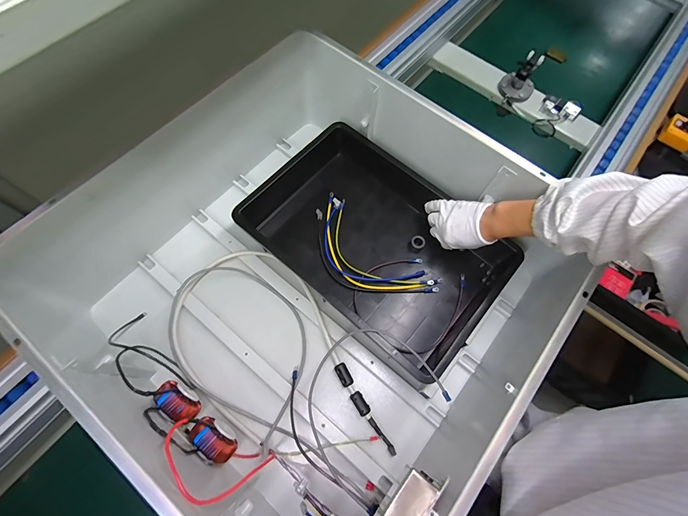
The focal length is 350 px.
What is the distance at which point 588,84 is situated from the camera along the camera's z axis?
1.432 meters

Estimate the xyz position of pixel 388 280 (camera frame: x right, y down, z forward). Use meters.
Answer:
(0.083, 0.042, 0.642)

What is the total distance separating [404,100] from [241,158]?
365 mm

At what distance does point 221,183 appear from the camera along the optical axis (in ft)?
2.421

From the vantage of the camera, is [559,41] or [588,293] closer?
[588,293]

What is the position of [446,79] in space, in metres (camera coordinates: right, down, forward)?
(0.337, -0.585, 1.139)

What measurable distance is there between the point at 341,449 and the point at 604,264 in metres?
0.453

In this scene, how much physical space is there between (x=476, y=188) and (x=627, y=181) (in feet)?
0.739

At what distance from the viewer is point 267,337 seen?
0.616m

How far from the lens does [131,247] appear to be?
65.8cm

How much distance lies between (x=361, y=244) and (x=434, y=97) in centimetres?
80.1

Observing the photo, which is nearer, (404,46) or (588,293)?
(588,293)

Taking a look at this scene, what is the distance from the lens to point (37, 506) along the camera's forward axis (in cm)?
80.8

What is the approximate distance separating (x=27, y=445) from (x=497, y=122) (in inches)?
61.57

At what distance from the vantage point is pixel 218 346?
600 millimetres

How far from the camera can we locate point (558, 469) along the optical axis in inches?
12.36

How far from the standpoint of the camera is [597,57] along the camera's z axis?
1.558m

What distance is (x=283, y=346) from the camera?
0.611m

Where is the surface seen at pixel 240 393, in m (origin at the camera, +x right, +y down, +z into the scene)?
(-0.171, 0.224, 0.577)

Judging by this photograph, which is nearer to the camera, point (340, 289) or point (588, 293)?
point (588, 293)

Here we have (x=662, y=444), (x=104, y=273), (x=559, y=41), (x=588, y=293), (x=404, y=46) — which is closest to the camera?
(x=662, y=444)

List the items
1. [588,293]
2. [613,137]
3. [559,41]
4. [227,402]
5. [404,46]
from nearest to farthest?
1. [588,293]
2. [227,402]
3. [613,137]
4. [559,41]
5. [404,46]

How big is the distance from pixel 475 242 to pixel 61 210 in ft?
2.129
